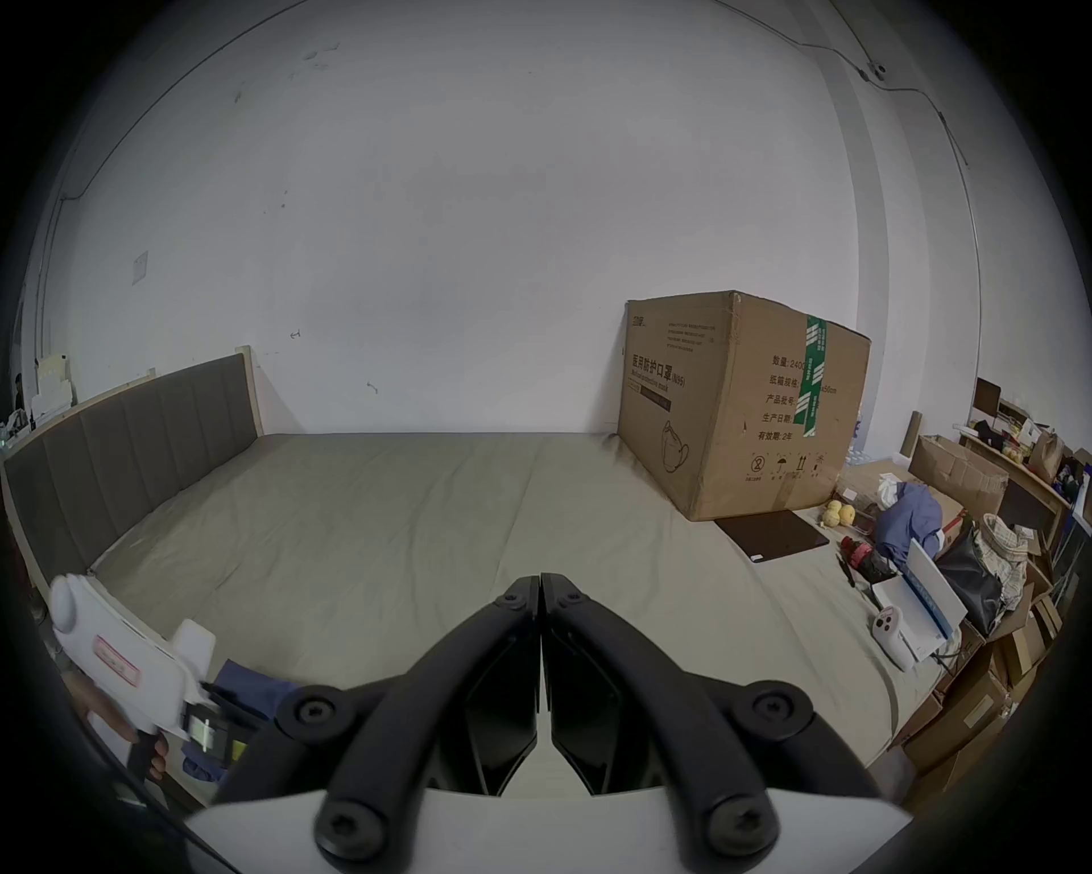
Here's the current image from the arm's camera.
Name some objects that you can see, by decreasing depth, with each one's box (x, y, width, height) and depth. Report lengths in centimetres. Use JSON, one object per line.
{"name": "dark brown flat board", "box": [715, 510, 114, 53], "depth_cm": 59.5}
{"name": "large cardboard box", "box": [619, 291, 251, 230], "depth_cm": 58.0}

